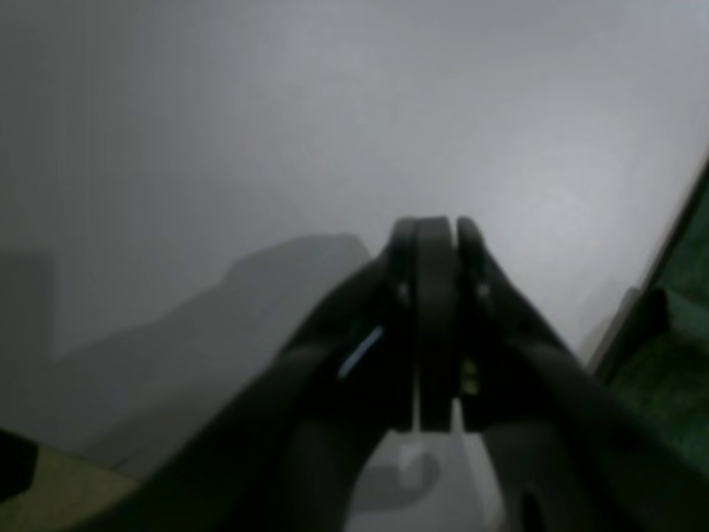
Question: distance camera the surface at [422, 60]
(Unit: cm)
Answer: 14.5 cm

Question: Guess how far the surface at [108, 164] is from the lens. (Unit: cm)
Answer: 14.2 cm

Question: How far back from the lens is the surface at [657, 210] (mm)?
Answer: 144 mm

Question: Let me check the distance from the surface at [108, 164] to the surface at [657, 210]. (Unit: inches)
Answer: 6.2 in

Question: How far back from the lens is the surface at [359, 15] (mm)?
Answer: 145 mm

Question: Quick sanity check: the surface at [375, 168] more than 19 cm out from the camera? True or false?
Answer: false

